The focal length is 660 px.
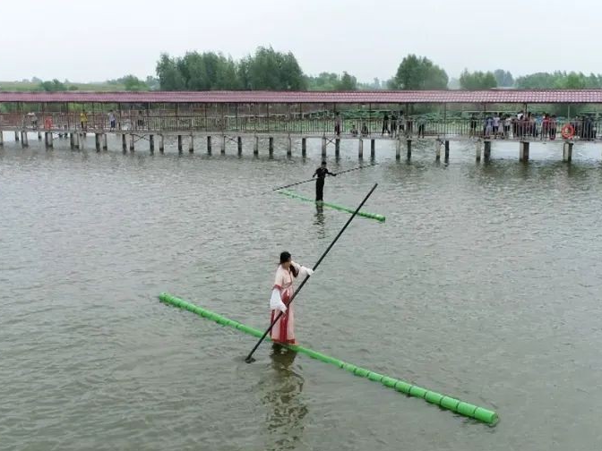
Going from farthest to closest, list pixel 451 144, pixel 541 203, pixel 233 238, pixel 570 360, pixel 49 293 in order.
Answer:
pixel 451 144 > pixel 541 203 > pixel 233 238 > pixel 49 293 > pixel 570 360

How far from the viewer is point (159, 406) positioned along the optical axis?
9.99m

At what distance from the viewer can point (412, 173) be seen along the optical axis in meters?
34.4

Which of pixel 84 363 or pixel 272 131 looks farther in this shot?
pixel 272 131

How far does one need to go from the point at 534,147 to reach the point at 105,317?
154ft

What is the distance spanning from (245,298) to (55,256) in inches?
243

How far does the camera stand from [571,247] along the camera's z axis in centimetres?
1844

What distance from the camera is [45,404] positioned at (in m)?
10.0

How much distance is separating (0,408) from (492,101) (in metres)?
31.8

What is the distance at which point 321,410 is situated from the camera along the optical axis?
984cm

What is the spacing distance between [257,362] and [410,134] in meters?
30.0

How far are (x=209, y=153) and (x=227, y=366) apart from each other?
110 feet

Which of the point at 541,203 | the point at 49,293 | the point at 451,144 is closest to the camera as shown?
the point at 49,293

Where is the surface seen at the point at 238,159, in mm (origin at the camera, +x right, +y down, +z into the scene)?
(-3826, -4059, 40948)

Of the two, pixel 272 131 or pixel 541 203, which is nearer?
pixel 541 203

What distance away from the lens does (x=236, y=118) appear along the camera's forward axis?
42.1 metres

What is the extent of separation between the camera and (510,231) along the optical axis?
20481 mm

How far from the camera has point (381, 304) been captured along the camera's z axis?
14098mm

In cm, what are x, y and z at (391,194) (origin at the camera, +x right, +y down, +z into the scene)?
(379, -129, 2757)

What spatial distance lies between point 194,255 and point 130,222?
492cm

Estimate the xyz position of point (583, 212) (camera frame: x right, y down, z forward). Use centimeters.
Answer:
(992, -46, 2314)

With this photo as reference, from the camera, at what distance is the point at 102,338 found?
12.4 m

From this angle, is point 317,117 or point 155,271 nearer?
point 155,271
